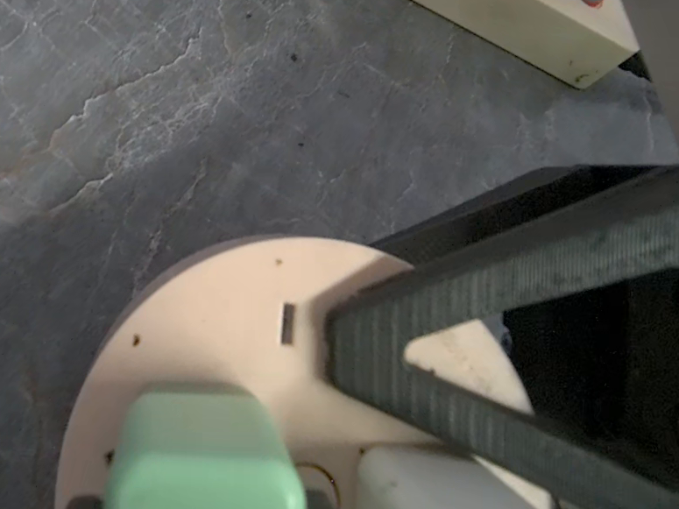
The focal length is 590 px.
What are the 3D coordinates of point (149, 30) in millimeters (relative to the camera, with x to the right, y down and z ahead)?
(-68, -76, 198)

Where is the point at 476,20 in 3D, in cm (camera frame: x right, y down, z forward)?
(5.9, -10.2, 29.0)

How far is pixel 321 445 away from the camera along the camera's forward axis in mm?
119

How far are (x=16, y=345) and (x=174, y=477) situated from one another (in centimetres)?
10.0

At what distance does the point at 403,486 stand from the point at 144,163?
0.121 metres

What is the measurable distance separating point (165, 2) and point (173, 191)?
74 mm

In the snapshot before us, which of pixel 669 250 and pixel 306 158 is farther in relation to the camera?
pixel 306 158

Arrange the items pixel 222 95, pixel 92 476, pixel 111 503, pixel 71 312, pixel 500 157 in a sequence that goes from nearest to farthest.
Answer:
pixel 111 503, pixel 92 476, pixel 71 312, pixel 222 95, pixel 500 157

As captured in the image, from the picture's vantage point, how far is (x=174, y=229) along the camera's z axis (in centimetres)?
18.1

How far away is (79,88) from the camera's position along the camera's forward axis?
17.6 cm

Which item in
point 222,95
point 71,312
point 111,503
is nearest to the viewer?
point 111,503

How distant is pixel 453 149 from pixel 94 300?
16.2 cm

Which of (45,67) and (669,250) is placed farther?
(45,67)

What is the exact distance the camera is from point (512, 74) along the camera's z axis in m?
0.301

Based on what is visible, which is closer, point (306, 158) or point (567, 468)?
point (567, 468)

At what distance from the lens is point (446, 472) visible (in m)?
0.114

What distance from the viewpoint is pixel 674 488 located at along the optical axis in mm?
119

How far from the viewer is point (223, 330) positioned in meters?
0.115

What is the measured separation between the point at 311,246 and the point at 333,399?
1.08 inches

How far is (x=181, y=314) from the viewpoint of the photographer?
113 millimetres

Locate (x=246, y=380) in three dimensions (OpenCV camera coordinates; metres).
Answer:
(-0.019, 0.023, 0.116)

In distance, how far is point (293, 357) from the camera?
11.8 centimetres

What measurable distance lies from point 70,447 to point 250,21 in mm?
169
